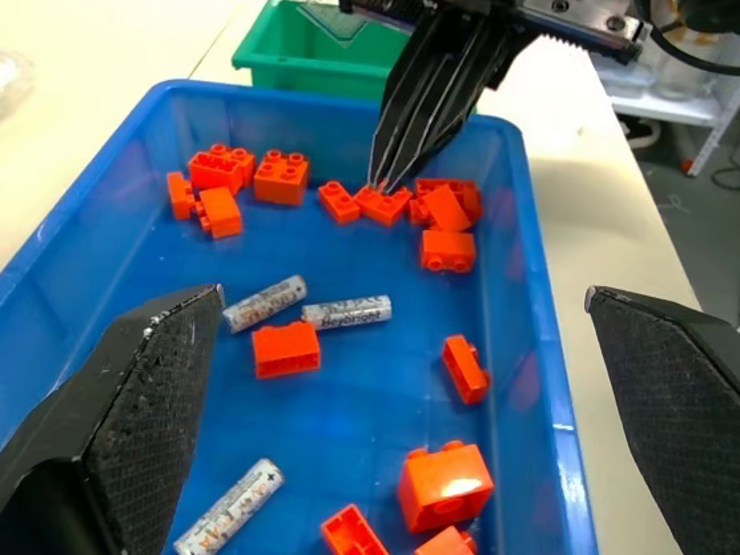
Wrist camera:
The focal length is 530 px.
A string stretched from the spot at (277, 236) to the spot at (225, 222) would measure 0.033 m.
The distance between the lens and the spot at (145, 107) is 0.318 m.
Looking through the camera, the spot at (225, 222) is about 0.319 m away.
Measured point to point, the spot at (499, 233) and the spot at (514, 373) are 0.093 m apart.
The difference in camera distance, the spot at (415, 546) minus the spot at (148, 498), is 0.147 m.
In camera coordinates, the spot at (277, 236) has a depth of 0.331 m.
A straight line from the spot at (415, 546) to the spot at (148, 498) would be 0.173 m long.
